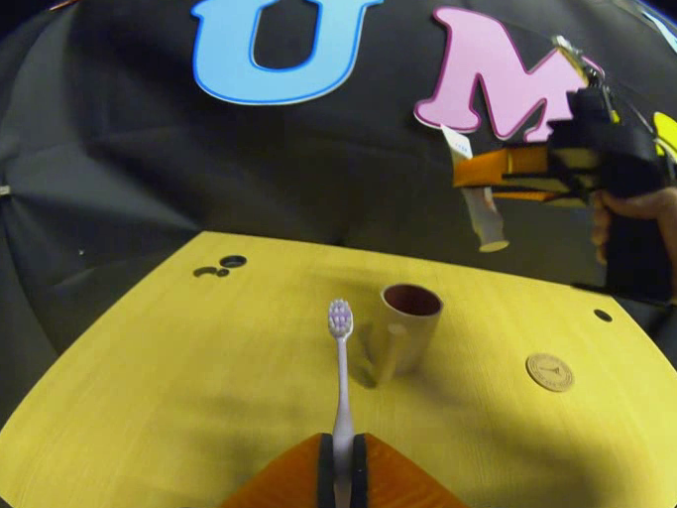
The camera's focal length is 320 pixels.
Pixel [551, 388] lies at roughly 339 millimeters from the camera.
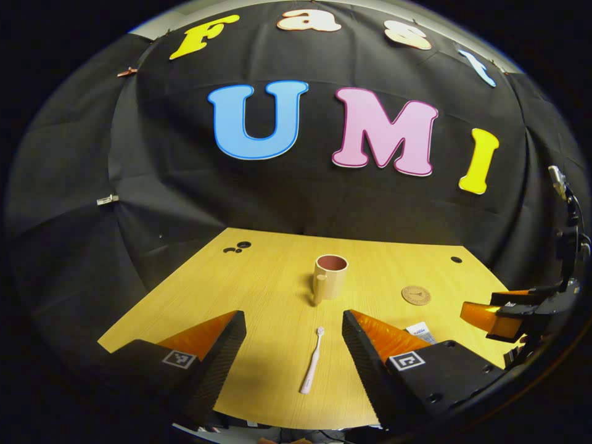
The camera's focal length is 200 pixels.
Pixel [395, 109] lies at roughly 474 millimeters from the camera.
